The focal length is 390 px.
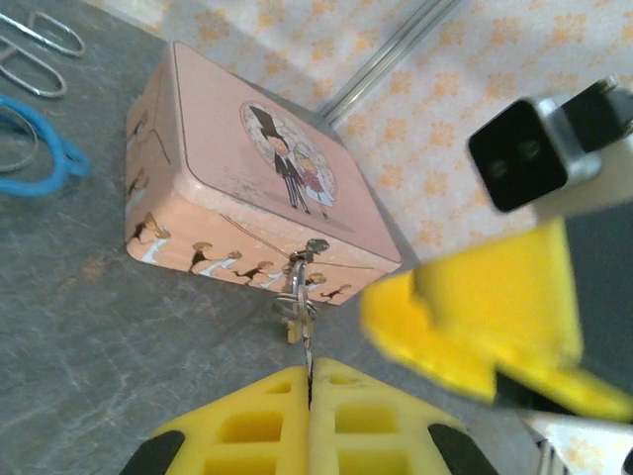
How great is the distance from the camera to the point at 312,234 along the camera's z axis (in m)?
0.299

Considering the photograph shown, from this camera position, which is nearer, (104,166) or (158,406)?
(158,406)

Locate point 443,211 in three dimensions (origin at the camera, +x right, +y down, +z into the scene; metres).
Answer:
(0.249, -0.051, 0.733)

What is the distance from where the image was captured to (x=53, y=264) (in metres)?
0.229

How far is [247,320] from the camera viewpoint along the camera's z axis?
0.315 m

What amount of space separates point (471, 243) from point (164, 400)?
61.2cm

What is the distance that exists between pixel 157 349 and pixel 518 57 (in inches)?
28.37

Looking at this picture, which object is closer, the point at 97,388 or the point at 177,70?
the point at 97,388

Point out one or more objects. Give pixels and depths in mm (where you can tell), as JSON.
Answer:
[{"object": "key", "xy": [309, 354]}, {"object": "desk", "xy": [90, 328], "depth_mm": 222}, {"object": "tiny padlock", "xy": [294, 321]}]

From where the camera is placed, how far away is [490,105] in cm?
68.6

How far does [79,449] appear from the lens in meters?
0.185

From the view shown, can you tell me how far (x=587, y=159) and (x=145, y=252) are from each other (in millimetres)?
255

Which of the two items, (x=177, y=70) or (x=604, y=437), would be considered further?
(x=604, y=437)

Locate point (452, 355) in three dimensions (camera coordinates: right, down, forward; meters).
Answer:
(0.050, 0.041, 0.137)

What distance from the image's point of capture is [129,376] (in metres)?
0.222

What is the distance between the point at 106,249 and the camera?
0.260 meters

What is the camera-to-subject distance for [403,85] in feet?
2.554

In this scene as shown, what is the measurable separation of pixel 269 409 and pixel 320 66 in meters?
0.761
